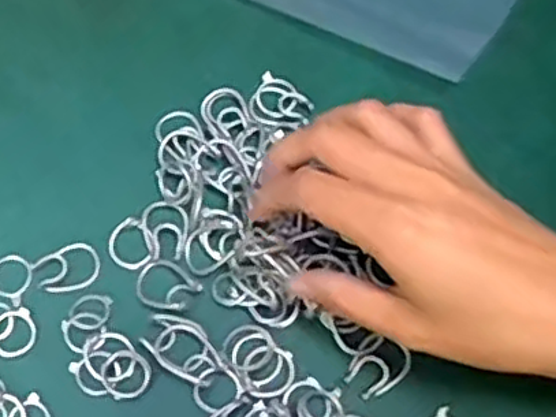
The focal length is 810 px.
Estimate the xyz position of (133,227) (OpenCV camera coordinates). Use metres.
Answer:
(-0.070, 0.009, 0.385)

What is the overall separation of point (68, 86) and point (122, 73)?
30mm

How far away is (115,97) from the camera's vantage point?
425 mm

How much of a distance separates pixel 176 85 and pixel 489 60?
16.8 cm

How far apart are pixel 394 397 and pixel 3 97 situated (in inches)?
9.85

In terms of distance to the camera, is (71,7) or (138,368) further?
(71,7)

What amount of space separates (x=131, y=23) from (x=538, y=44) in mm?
221

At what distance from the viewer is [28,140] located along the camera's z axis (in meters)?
0.410

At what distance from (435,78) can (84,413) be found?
23.8 cm

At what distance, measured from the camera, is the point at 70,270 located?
0.374 meters

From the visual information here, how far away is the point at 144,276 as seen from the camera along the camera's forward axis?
375mm

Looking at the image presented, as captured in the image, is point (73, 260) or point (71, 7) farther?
point (71, 7)

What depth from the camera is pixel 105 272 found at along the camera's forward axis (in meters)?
0.377

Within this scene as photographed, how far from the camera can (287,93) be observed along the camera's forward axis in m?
0.420

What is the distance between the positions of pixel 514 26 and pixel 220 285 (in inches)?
8.56

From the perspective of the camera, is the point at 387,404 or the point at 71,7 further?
the point at 71,7

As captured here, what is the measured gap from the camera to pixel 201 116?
413mm

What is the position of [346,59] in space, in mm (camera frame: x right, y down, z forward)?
(35, -78, 432)

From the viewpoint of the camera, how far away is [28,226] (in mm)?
385

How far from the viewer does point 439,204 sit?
0.300m

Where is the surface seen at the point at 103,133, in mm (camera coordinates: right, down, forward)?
(-91, -39, 413)
